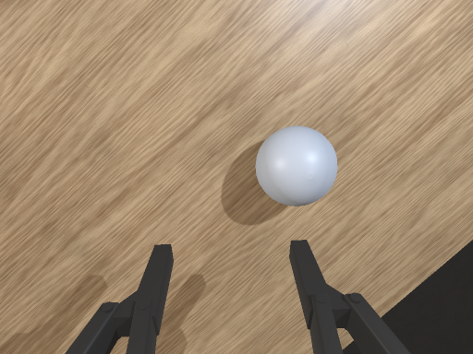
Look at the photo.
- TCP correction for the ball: right: 41 mm / up: 32 mm
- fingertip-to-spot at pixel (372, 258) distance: 175 mm
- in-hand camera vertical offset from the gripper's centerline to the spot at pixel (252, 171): up: 4 mm
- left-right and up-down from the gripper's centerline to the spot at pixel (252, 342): right: 19 mm / down: 157 mm
